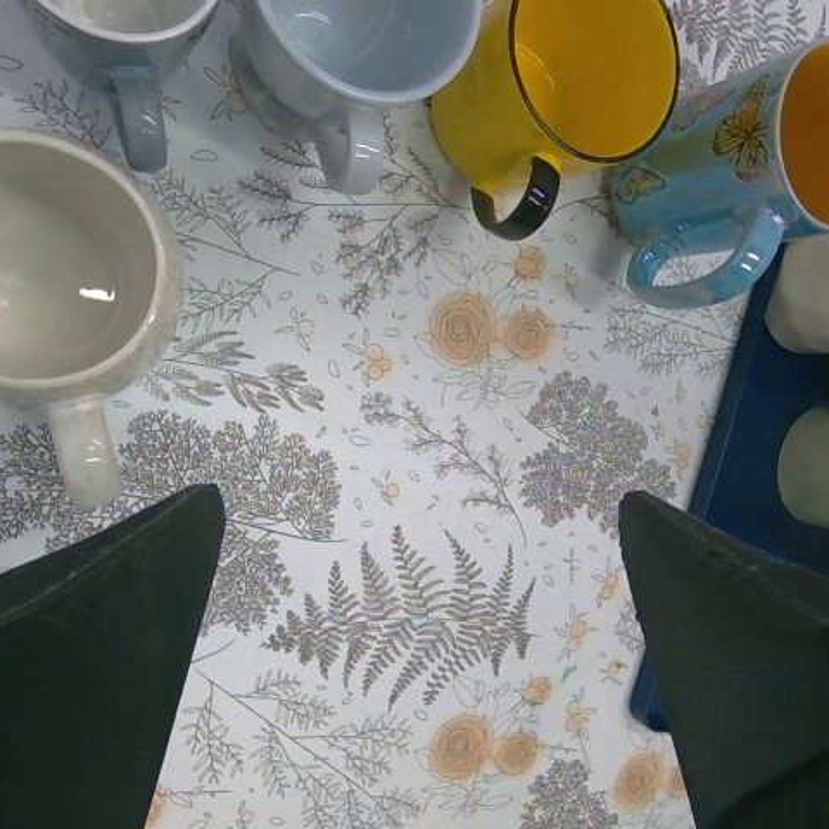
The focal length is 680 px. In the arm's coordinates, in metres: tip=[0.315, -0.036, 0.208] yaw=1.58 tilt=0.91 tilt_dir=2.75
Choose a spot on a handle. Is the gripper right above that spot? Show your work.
Handle: at (80, 430)
Going straight down, the gripper lands at: (243, 437)
Offset right in the picture: about -0.068 m
Offset up in the picture: about 0.011 m
Picture right, in the arm's axes = (cos(yaw), sin(yaw)) = (cos(1.58), sin(1.58)) = (-0.009, 1.000)
Picture up, in the arm's axes = (-sin(yaw), cos(yaw)) = (-1.000, -0.009)
Move = offset right * picture right + offset up * picture up = -0.068 * (-0.009, 1.000) + 0.011 * (-1.000, -0.009) = (-0.010, -0.068) m
Target = tip + move = (0.315, -0.036) + (-0.010, -0.068) = (0.305, -0.104) m
Length of the move = sqrt((-0.010)^2 + (-0.068)^2) = 0.069 m
Lined up (within 0.02 m)? 0.069 >= 0.02, so no
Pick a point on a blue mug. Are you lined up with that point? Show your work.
Blue mug: at (778, 154)
Going straight down, the gripper lands at: (243, 437)
Offset right in the picture: about 0.202 m
Offset up in the picture: about 0.124 m
Picture right, in the arm's axes = (cos(yaw), sin(yaw)) = (cos(1.58), sin(1.58)) = (-0.009, 1.000)
Picture up, in the arm's axes = (-sin(yaw), cos(yaw)) = (-1.000, -0.009)
Move = offset right * picture right + offset up * picture up = 0.202 * (-0.009, 1.000) + 0.124 * (-1.000, -0.009) = (-0.126, 0.201) m
Target = tip + move = (0.315, -0.036) + (-0.126, 0.201) = (0.189, 0.165) m
Length of the move = sqrt((-0.126)^2 + 0.201^2) = 0.237 m
Lined up (within 0.02 m)? 0.237 >= 0.02, so no
